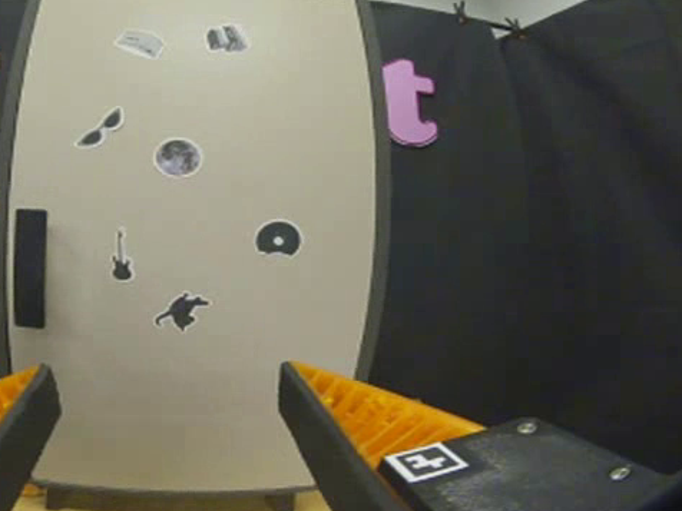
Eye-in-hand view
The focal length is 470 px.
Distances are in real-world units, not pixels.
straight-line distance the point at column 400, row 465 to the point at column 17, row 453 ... 93 mm
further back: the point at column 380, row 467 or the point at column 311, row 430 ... the point at column 311, row 430
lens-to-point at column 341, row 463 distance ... 101 mm
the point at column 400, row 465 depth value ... 85 mm
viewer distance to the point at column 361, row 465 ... 94 mm
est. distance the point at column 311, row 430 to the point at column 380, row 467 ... 39 mm
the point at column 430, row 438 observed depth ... 106 mm
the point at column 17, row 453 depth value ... 87 mm
